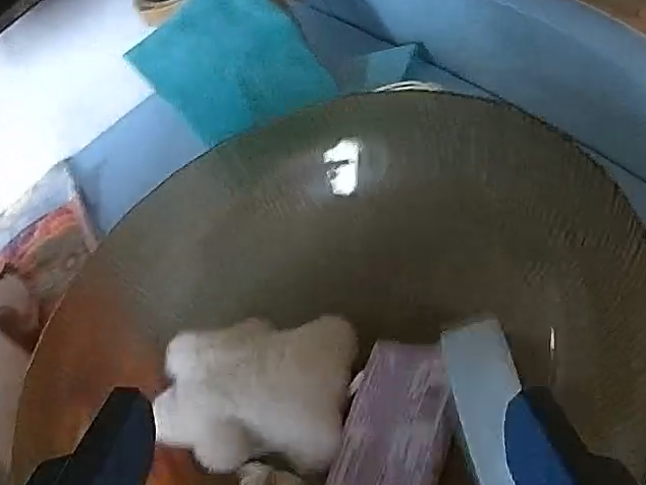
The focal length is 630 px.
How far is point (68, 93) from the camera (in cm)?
52.3
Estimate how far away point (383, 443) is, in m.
0.241
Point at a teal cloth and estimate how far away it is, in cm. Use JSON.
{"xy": [229, 61], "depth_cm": 38.0}
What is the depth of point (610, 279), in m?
0.201
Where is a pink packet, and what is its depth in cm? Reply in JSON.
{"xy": [394, 438], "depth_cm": 24.0}
